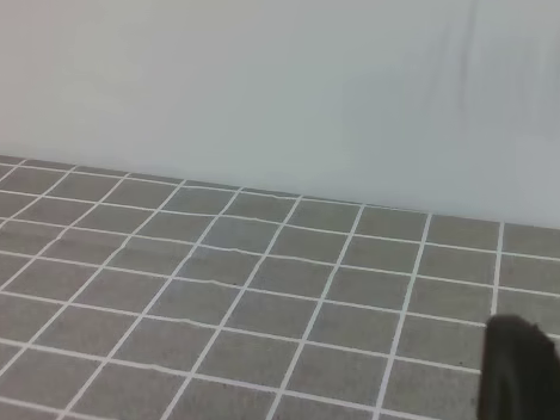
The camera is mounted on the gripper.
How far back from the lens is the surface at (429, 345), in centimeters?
~38.3 centimeters

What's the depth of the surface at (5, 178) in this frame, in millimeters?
~584 millimeters

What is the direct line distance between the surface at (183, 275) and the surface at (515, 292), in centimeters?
~19.9 centimeters

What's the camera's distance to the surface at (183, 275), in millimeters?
~451 millimeters

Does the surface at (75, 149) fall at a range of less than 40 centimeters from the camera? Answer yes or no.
No

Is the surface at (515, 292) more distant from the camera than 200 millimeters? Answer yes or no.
Yes

